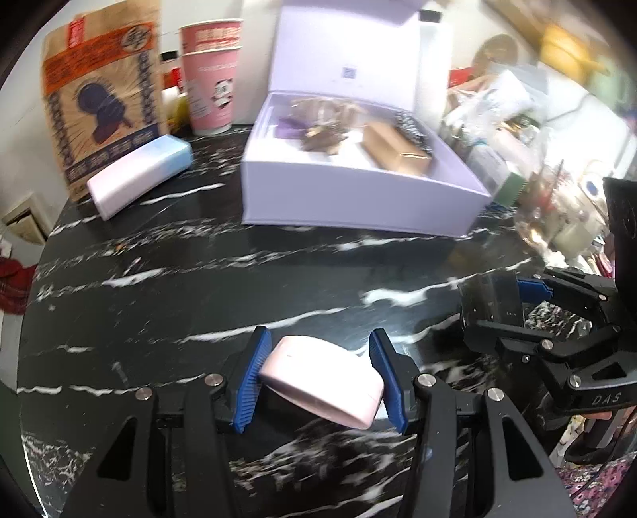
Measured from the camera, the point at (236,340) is 13.8 centimetres away.
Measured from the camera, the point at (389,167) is 25.7 centimetres away.
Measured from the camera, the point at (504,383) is 13.6 centimetres away.
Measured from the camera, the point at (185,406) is 6.1 centimetres away.
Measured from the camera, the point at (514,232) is 26.4 centimetres away.
